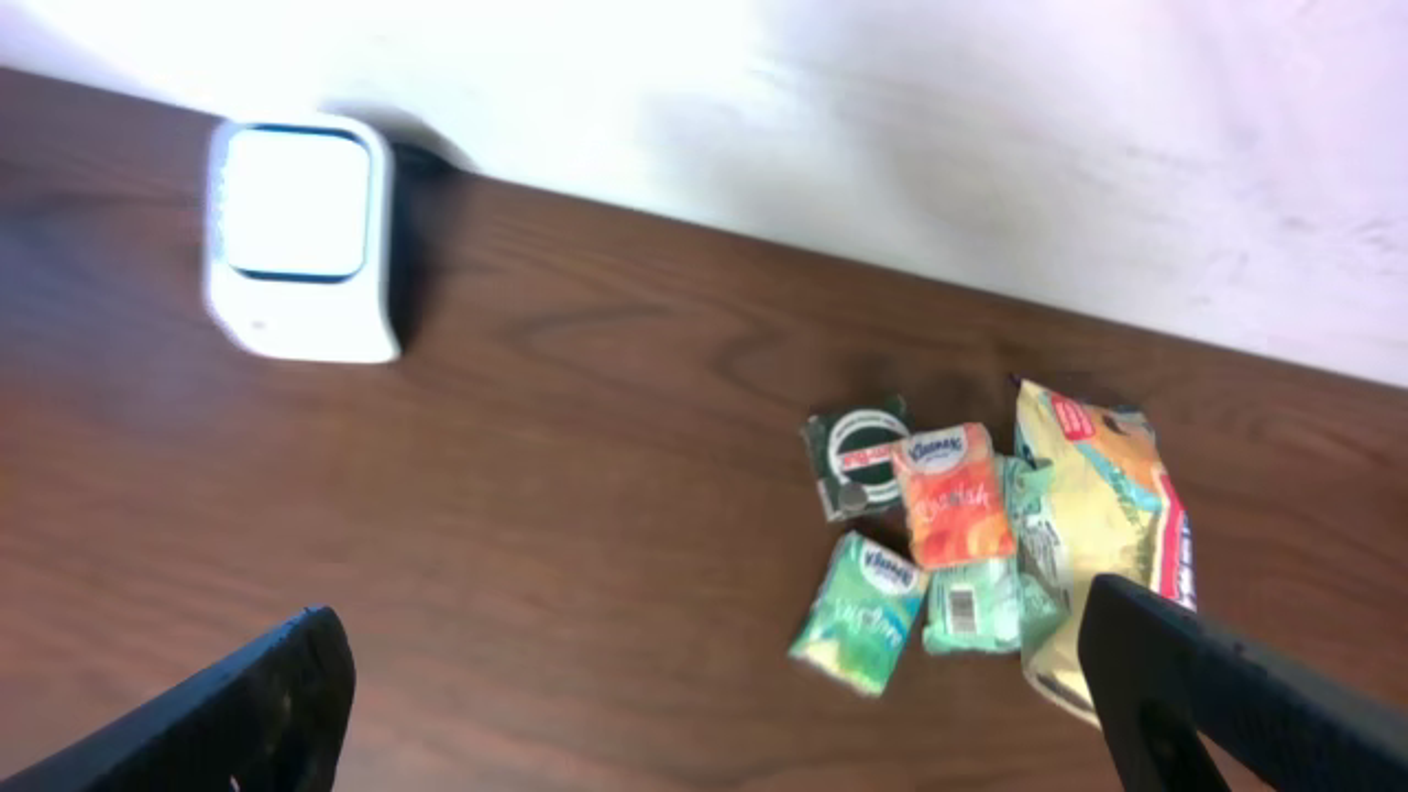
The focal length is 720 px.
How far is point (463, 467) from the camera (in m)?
0.426
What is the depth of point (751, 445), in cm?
44.7
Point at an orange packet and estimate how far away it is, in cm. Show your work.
Pixel: (940, 460)
Edges: (937, 431), (967, 562)
Apparent size = √((967 − 937)² + (562 − 431)²) = 134 px
True size ≈ 7.2 cm
Depth = focal length × true size / apparent size = 720 × 7.2 / 134 = 38.7 cm
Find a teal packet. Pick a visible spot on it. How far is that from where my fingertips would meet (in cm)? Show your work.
Where the fingertips would meet: pixel (696, 655), depth ≈ 9.5 cm
Teal packet: pixel (867, 603), depth ≈ 39.2 cm
Ahead = object depth − fingertip depth = 39.2 − 9.5 = 29.7 cm
Right of the fingertips ≈ 9.4 cm
Down from the fingertips ≈ 8.1 cm
Distance = √(ahead² + right² + down²) = √(29.7² + 9.4² + 8.1²) = 32.2 cm
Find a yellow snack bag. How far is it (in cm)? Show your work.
Pixel: (1107, 524)
Edges: (1018, 556), (1189, 542)
Apparent size = √((1189 − 1018)² + (556 − 542)²) = 172 px
True size ≈ 8.8 cm
Depth = focal length × true size / apparent size = 720 × 8.8 / 172 = 36.8 cm
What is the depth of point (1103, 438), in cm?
39.4
